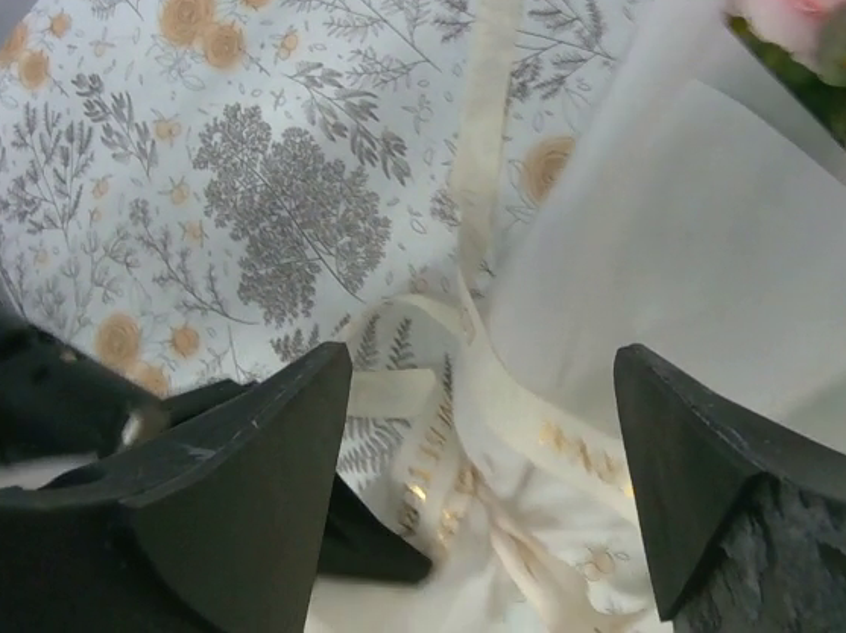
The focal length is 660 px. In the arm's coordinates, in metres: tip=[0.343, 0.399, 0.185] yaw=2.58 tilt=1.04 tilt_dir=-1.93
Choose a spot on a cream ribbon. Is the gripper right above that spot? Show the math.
Cream ribbon: at (565, 450)
Going straight down, the gripper lands at: (576, 359)
Offset right in the picture ≈ -0.006 m
Offset up in the picture ≈ -0.033 m
Picture right, in the arm's axes = (cos(yaw), sin(yaw)) = (cos(2.58), sin(2.58)) = (-0.846, 0.533)
Picture up, in the arm's axes = (-sin(yaw), cos(yaw)) = (-0.533, -0.846)
Move = offset right * picture right + offset up * picture up = -0.006 * (-0.846, 0.533) + (-0.033) * (-0.533, -0.846) = (0.023, 0.025) m
Target = tip + move = (0.343, 0.399) + (0.023, 0.025) = (0.366, 0.424) m
Length of the move = sqrt(0.023^2 + 0.025^2) = 0.034 m
Lined up (within 0.02 m)? 0.034 >= 0.02, so no
